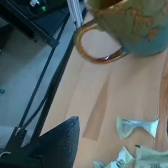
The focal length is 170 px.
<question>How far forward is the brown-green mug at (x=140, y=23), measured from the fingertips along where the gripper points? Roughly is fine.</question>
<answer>The brown-green mug at (x=140, y=23): 11 cm.</answer>
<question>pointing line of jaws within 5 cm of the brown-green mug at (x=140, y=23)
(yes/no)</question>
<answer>No.</answer>
